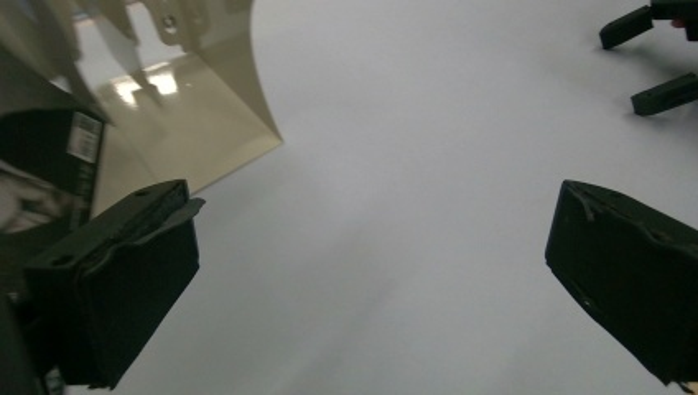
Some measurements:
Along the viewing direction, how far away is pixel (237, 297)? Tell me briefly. Roughly 0.198 metres.
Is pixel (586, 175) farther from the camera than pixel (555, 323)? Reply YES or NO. YES
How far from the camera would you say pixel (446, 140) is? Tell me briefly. 0.273 metres, roughly.
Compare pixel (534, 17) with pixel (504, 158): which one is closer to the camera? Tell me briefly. Looks like pixel (504, 158).
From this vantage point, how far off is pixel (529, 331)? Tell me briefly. Estimated at 0.197 metres.
